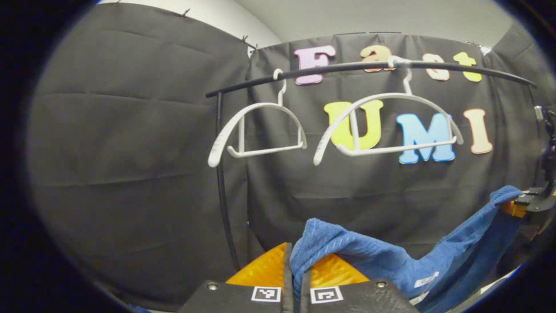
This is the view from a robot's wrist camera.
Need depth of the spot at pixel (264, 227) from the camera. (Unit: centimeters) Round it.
Depth: 104 cm.
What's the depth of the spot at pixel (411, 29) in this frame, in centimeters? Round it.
Somewhere near 148 cm.
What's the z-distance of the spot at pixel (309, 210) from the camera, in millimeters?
Depth: 921 mm.
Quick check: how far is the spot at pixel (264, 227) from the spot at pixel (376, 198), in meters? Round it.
The distance is about 0.68 m.
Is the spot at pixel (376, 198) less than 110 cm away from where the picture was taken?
yes
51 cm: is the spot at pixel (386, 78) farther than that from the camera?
yes
